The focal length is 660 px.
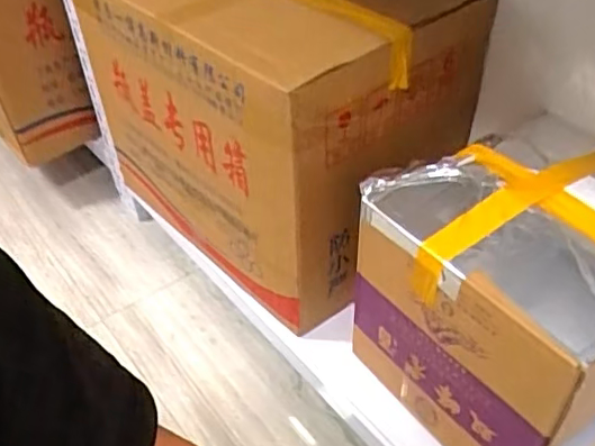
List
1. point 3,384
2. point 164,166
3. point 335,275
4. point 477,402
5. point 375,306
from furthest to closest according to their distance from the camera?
1. point 164,166
2. point 335,275
3. point 375,306
4. point 477,402
5. point 3,384

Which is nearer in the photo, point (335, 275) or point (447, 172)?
point (447, 172)

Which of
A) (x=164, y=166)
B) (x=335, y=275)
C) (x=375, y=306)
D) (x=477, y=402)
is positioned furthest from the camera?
(x=164, y=166)

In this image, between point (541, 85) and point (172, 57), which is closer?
point (172, 57)

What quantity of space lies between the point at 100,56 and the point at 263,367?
643 millimetres

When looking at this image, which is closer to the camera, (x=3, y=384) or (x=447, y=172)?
(x=3, y=384)

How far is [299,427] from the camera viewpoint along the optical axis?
1.17 metres

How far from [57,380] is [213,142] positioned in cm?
75.3

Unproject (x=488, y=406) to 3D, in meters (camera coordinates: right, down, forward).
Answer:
(0.238, 0.230, 0.812)

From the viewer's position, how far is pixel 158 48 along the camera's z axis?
1016 millimetres

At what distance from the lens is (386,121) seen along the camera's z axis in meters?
0.99

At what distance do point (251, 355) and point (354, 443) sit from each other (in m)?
0.29

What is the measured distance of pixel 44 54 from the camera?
139.9 cm

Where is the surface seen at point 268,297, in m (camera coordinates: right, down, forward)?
(-0.051, 0.129, 1.117)

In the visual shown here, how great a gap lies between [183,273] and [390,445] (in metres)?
0.62

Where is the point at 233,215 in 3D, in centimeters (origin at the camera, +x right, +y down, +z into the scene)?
(-10.5, -1.0, 107.4)

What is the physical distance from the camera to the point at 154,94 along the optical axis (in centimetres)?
110.7

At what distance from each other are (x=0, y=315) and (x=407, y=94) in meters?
0.83

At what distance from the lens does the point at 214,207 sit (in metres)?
1.12

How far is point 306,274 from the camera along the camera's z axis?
1.05m

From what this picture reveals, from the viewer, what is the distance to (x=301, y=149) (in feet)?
2.97

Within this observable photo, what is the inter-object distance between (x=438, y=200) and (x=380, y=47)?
0.746 ft

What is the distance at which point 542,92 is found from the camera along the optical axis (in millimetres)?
1170
